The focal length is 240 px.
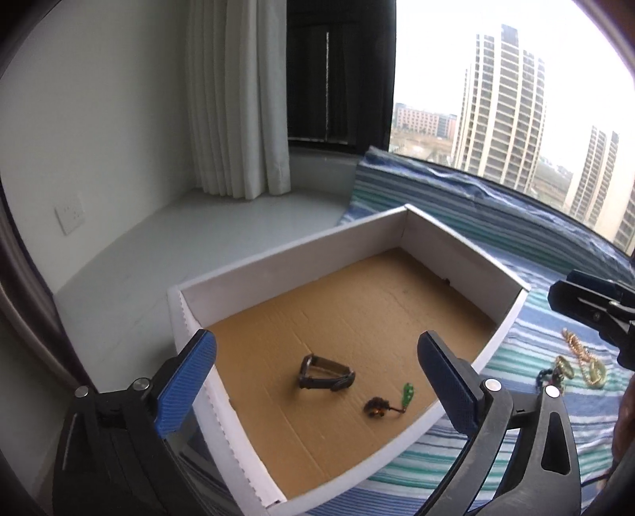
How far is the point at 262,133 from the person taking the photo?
2.140ft

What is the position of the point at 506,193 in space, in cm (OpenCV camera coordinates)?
(58.3, -21.4, 55.9)

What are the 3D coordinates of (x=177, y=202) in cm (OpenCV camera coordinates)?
(-50.0, -22.0, 76.9)

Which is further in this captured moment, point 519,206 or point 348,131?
point 348,131

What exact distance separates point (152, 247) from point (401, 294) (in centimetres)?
61.6

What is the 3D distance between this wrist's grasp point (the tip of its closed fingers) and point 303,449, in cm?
20.8

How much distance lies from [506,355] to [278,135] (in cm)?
77.8

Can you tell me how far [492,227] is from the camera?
55.3 centimetres

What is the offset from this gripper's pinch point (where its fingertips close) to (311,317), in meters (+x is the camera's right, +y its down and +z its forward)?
(-0.006, 0.053, 0.259)

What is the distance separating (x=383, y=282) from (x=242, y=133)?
0.557 metres

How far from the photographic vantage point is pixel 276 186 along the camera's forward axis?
2.470 feet

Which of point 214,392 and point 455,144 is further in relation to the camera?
point 455,144

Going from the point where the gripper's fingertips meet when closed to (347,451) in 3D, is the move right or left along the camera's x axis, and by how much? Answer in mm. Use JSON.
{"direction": "right", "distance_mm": 39}

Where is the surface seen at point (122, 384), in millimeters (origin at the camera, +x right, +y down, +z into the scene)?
(-308, 194, 264)

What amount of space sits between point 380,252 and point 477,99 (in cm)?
61.4

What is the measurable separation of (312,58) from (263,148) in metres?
0.382

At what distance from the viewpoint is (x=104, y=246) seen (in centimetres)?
55.5

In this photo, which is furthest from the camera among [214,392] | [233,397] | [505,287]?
[505,287]

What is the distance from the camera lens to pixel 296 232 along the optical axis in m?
0.598

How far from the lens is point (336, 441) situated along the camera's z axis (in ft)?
0.772

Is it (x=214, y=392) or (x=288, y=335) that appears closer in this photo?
(x=214, y=392)

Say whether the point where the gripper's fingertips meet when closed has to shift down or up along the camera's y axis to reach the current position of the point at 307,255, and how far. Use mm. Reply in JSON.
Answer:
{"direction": "up", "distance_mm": 48}

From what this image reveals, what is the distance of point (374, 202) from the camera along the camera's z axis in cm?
67.9

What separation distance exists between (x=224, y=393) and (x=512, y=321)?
394 mm

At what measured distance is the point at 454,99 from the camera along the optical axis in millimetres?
551

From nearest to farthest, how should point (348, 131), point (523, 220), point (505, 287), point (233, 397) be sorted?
point (233, 397)
point (505, 287)
point (523, 220)
point (348, 131)

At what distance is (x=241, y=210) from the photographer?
0.693 m
